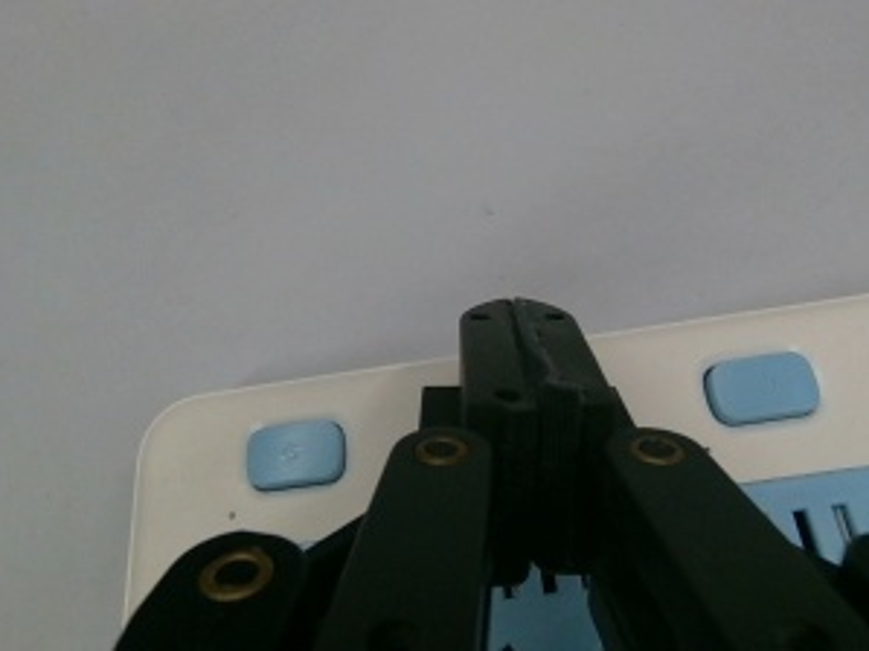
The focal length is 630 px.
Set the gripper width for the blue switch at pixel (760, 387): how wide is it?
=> 1.1 cm
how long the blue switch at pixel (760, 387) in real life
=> 1.9 cm
